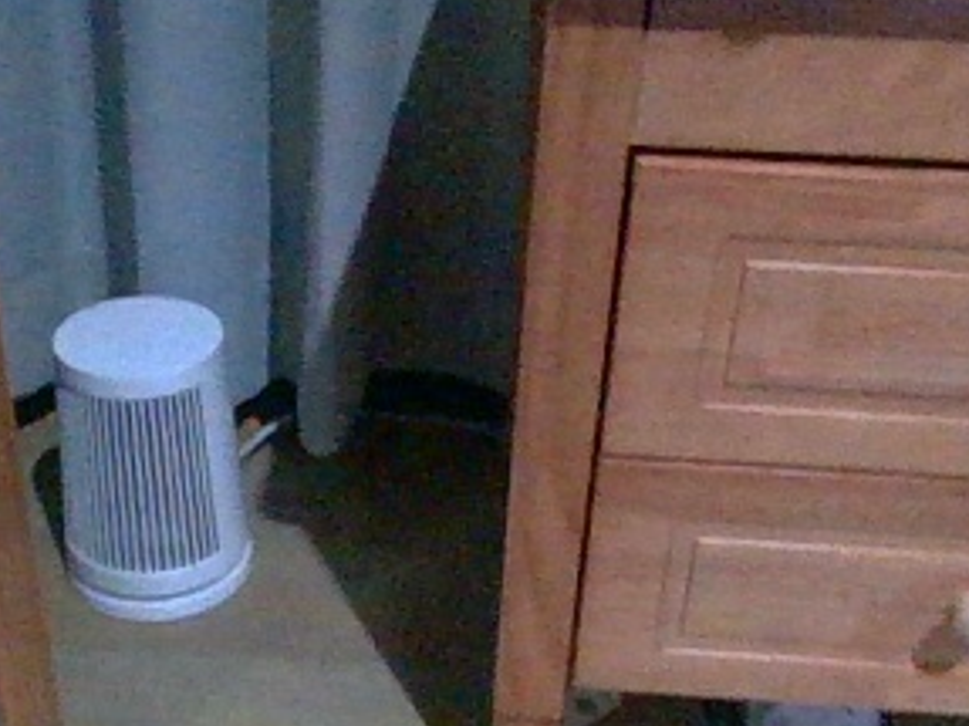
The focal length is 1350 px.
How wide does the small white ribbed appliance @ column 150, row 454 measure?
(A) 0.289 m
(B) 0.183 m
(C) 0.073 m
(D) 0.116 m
(D)
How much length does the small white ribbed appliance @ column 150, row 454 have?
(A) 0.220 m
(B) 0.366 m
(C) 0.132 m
(A)
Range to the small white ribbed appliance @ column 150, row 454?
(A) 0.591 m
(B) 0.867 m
(B)
